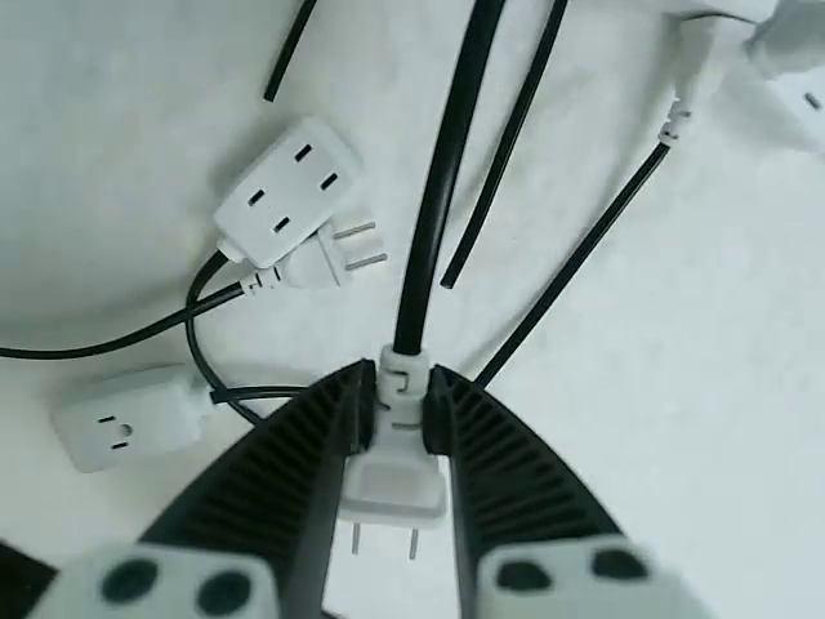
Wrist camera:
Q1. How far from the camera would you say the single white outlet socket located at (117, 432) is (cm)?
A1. The single white outlet socket located at (117, 432) sits about 21.5 centimetres away.

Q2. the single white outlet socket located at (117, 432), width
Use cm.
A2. Around 3.4 centimetres, I'd say.

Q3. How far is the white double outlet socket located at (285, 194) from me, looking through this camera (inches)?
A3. The camera is 7.4 inches from the white double outlet socket located at (285, 194).

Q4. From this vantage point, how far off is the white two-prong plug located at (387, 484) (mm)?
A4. That's 129 millimetres.

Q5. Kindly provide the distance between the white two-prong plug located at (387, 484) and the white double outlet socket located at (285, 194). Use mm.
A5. About 102 millimetres, straight-line.

